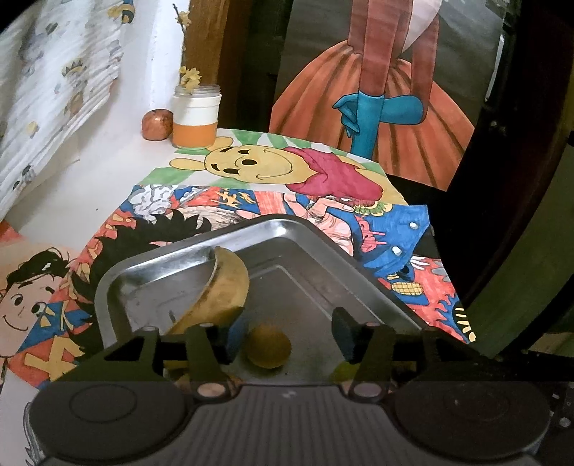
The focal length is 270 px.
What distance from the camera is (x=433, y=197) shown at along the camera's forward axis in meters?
0.78

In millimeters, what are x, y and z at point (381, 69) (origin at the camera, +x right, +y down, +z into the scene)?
(242, -467, 547)

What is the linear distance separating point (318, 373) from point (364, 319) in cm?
6.1

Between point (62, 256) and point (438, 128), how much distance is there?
2.829 feet

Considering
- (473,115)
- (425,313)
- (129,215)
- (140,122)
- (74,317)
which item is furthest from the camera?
(473,115)

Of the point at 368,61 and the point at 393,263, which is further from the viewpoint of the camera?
the point at 368,61

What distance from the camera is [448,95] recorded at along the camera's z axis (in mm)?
557

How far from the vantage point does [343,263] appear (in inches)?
8.91

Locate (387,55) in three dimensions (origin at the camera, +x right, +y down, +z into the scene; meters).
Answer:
(0.254, -0.499, 0.520)

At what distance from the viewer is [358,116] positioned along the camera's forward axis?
2.098 ft

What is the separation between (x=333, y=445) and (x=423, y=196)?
2.874 feet

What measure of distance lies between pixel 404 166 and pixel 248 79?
511 millimetres

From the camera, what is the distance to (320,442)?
0.04 m

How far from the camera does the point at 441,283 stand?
9.74 inches

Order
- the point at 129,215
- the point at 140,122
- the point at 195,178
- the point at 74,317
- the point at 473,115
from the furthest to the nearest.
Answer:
1. the point at 473,115
2. the point at 140,122
3. the point at 195,178
4. the point at 129,215
5. the point at 74,317

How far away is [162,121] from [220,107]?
0.485 feet

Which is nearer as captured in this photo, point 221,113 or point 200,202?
point 200,202

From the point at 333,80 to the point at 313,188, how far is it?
0.44 metres

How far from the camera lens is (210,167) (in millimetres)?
364

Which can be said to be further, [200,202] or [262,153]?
[262,153]

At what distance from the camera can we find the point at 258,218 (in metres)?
0.25

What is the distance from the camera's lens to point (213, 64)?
398 mm

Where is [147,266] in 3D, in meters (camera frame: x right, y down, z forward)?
(-0.112, 0.014, 0.189)
